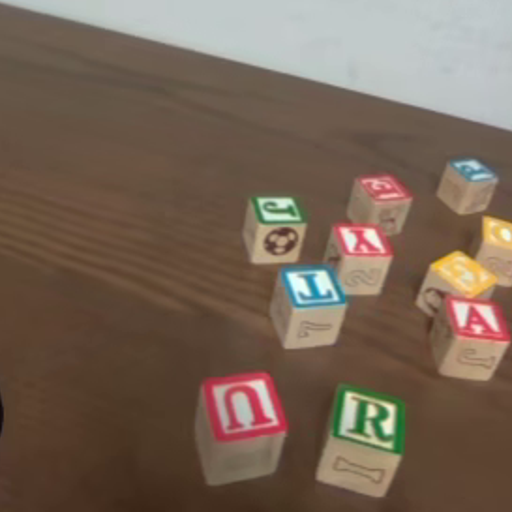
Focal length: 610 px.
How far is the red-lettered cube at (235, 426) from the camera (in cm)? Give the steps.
Actual span ≈ 3.7 cm
Endpoints: (196, 435), (284, 417)
Span in pixels = √((284 − 196)² + (435 − 417)²) = 90 px
Depth = focal length × actual span / span in pixels = 610 × 3.7 / 90 = 25.1 cm
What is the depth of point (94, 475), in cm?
24.2
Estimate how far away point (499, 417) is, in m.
0.303
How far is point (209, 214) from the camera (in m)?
0.400
